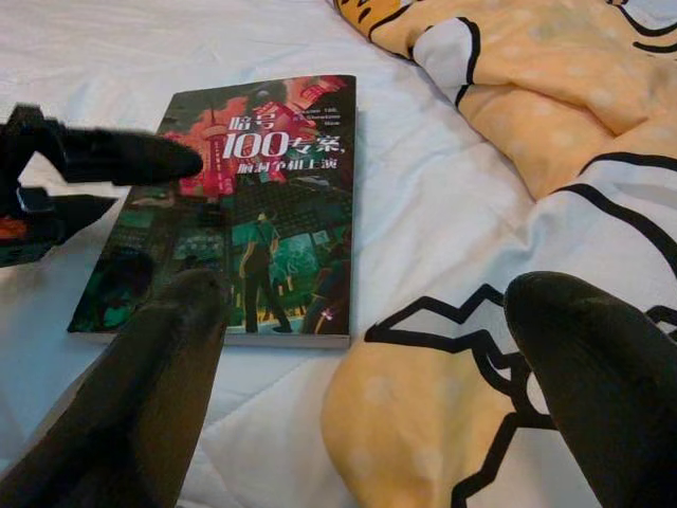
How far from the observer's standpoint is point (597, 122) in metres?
0.237

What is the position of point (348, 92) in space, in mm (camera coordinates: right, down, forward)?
(7, -108, 293)

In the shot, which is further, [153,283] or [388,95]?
[388,95]

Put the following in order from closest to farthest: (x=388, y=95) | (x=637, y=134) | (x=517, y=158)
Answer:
(x=637, y=134), (x=517, y=158), (x=388, y=95)

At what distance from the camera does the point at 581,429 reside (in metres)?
0.077

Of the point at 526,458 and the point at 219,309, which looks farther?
the point at 526,458

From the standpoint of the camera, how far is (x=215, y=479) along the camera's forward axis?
196 millimetres

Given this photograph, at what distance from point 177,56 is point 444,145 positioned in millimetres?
280

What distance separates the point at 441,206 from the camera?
24.7 centimetres

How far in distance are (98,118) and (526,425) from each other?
35.6cm

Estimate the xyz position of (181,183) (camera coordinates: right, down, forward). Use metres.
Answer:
(-0.096, -0.041, 0.261)

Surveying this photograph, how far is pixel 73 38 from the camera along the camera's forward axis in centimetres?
44.4

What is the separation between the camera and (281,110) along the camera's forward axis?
0.292 metres

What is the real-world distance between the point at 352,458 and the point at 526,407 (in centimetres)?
6.7

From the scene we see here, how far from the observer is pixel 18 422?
0.726ft

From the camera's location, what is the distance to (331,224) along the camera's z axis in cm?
22.9

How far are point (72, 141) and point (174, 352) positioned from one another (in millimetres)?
162
